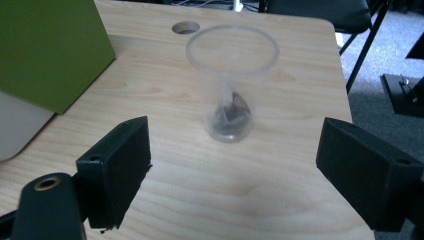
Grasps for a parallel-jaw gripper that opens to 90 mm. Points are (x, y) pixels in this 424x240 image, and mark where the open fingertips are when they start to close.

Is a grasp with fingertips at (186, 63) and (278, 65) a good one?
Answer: Yes

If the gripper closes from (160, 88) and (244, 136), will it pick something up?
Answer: No

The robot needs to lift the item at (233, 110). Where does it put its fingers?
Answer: [[179, 74], [283, 77]]

